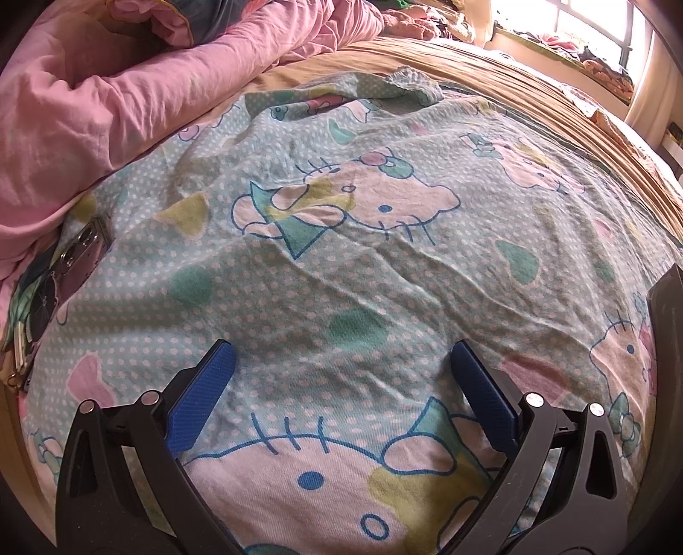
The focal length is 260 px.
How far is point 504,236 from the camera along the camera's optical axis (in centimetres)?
12.7

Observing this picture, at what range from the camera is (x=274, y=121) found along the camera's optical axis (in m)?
0.20

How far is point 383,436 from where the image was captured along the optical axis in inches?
2.88

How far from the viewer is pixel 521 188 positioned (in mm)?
154

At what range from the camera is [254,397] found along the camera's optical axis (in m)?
0.08

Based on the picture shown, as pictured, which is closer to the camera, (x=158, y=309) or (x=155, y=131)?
(x=158, y=309)

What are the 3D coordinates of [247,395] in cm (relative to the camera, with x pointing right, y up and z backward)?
(-3.2, -4.3, -8.0)

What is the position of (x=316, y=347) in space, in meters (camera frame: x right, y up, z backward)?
(-0.009, -0.027, -0.093)

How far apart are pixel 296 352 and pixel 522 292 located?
4.24 inches

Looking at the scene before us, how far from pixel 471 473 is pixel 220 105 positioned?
15.94 inches

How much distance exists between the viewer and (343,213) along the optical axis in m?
0.13

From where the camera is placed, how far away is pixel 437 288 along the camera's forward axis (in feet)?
0.36

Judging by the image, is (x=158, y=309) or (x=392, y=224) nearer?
(x=158, y=309)

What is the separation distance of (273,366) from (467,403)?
0.239ft

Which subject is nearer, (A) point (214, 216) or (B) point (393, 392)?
(B) point (393, 392)

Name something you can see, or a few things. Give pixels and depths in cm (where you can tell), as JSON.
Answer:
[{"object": "green Hello Kitty blanket", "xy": [342, 265], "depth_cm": 11.5}, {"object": "pink quilt", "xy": [107, 98]}]

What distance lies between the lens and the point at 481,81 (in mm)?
356

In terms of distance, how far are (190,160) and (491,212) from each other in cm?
21.0
